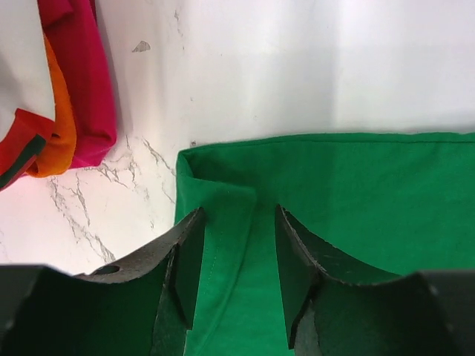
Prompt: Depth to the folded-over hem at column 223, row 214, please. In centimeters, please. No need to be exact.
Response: 16

